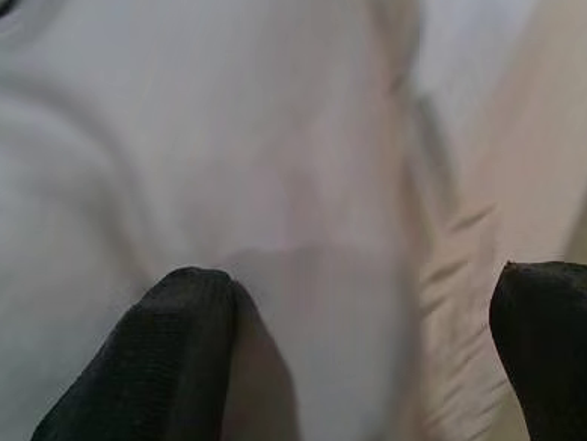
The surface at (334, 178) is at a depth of 11.9cm.
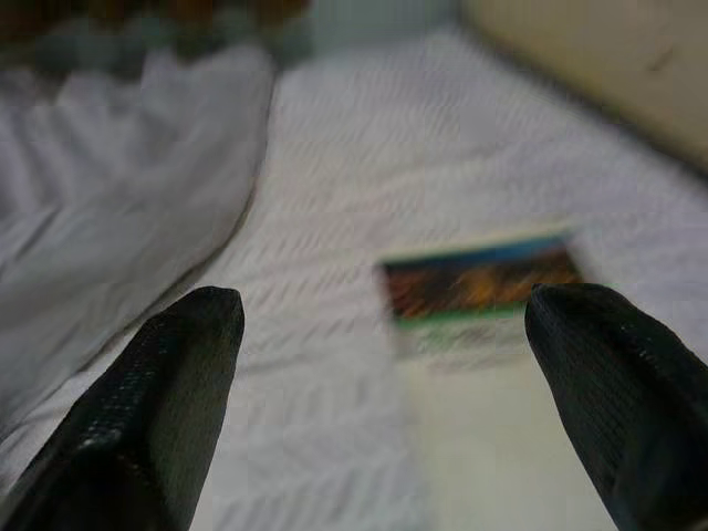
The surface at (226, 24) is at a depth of 83.9cm.
